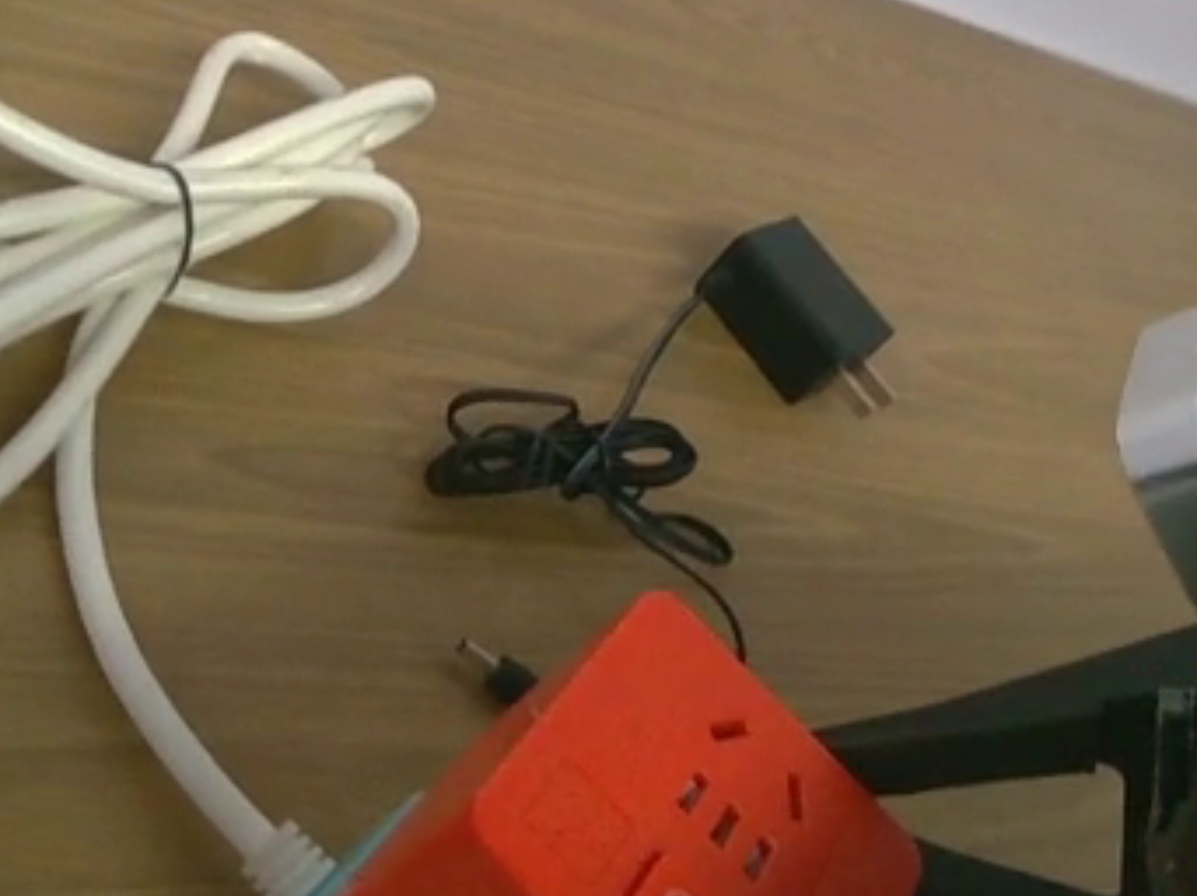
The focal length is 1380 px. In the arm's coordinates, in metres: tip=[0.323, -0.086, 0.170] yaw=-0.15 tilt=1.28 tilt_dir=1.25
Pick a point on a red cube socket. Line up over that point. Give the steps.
Red cube socket: pixel (645, 855)
Where the gripper would land: below the picture
Offset right in the picture ~ 0.055 m
Offset up in the picture ~ 0.035 m
Picture right, in the arm's axes = (cos(yaw), sin(yaw)) = (cos(-0.15), sin(-0.15)) = (0.989, -0.149)
Picture up, in the arm's axes = (-sin(yaw), cos(yaw)) = (0.149, 0.989)
Move = offset right * picture right + offset up * picture up = 0.055 * (0.989, -0.149) + 0.035 * (0.149, 0.989) = (0.060, 0.026) m
New position = tip + move = (0.323, -0.086) + (0.060, 0.026) = (0.383, -0.060) m
Distance to move = sqrt(0.060**2 + 0.026**2) = 0.065 m
Lined up to begin with (within 0.02 m)? 0.065 >= 0.02, so no
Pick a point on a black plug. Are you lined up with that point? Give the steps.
Black plug: pixel (778, 285)
Where the gripper would land: below the picture
Offset right in the picture ~ 0.155 m
Offset up in the picture ~ 0.250 m
Picture right, in the arm's axes = (cos(yaw), sin(yaw)) = (cos(-0.15), sin(-0.15)) = (0.989, -0.149)
Picture up, in the arm's axes = (-sin(yaw), cos(yaw)) = (0.149, 0.989)
Move = offset right * picture right + offset up * picture up = 0.155 * (0.989, -0.149) + 0.250 * (0.149, 0.989) = (0.191, 0.224) m
New position = tip + move = (0.323, -0.086) + (0.191, 0.224) = (0.514, 0.138) m
Distance to move = sqrt(0.191**2 + 0.224**2) = 0.294 m
Lined up (within 0.02 m)? 0.294 >= 0.02, so no
